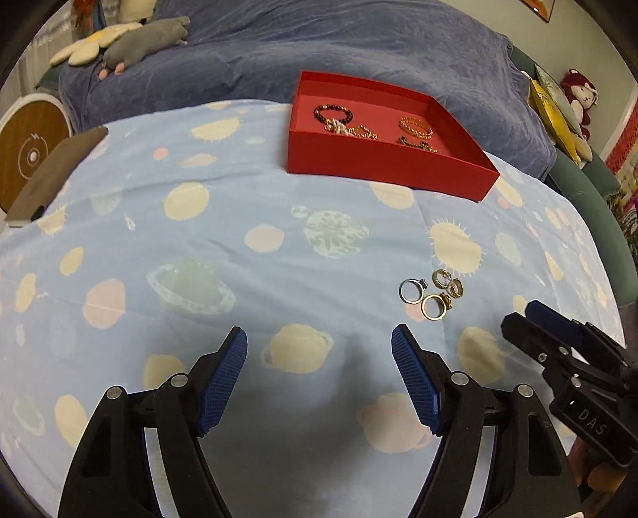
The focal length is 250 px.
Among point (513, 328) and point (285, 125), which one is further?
point (285, 125)

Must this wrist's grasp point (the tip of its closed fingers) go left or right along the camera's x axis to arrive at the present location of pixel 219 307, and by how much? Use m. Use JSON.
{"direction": "left", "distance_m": 0.066}

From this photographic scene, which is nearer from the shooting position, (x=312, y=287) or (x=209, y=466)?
(x=209, y=466)

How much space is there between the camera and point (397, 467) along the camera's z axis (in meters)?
0.11

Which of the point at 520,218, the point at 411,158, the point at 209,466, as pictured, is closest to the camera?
the point at 209,466

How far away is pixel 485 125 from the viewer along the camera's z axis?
0.65 meters

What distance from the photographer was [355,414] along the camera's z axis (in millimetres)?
130

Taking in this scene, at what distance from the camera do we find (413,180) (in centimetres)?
23.7

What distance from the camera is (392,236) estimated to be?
8.01 inches

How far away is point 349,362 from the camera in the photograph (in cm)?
14.7

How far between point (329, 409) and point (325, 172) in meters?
0.20

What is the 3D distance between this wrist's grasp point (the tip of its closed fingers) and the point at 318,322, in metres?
0.03

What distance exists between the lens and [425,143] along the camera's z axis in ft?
1.00

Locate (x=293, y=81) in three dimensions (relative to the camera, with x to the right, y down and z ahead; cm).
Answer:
(-8.1, -56.1, 58.5)

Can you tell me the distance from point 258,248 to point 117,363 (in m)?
0.14

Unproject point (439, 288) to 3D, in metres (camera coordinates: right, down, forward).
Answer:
(0.097, 0.017, 0.186)

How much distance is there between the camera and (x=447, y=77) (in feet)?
2.27

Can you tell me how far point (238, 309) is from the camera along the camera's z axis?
0.502ft

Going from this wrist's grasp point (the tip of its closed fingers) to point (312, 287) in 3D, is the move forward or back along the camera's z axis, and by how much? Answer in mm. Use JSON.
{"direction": "forward", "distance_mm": 39}

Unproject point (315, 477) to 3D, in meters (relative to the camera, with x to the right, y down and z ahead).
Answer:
(-0.003, 0.121, 0.105)

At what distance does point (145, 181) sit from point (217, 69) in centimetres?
63.5

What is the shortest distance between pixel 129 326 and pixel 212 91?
0.78m

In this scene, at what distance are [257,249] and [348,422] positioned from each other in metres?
0.13

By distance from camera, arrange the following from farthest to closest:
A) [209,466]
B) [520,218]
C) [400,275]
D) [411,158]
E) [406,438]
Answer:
1. [520,218]
2. [411,158]
3. [400,275]
4. [406,438]
5. [209,466]

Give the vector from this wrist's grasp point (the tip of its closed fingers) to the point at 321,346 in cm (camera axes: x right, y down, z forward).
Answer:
(0.1, 1.4, 2.0)

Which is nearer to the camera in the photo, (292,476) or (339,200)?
(292,476)

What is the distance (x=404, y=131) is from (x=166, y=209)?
0.34m
